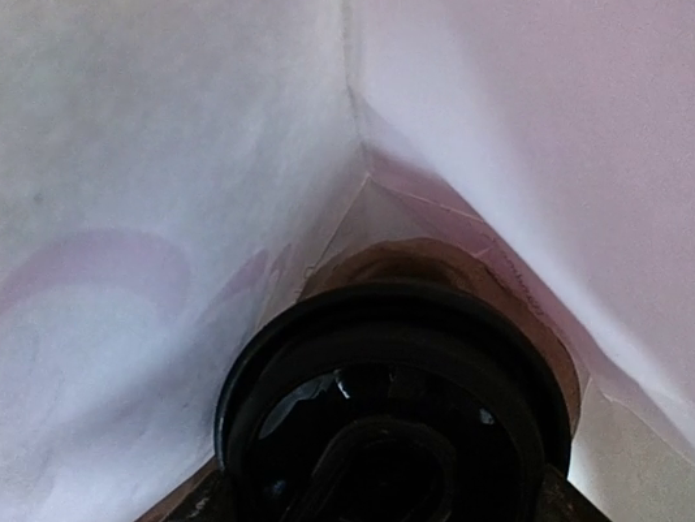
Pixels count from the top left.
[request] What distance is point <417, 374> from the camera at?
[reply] Roughly 0.084 meters from the viewpoint.
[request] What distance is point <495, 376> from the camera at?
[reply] Roughly 0.082 meters from the viewpoint.
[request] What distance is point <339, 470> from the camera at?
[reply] Roughly 0.082 meters from the viewpoint.
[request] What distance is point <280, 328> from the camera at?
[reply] Roughly 0.092 meters from the viewpoint.
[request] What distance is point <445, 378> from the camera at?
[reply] Roughly 0.082 meters from the viewpoint.
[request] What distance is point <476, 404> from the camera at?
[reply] Roughly 0.081 meters from the viewpoint.
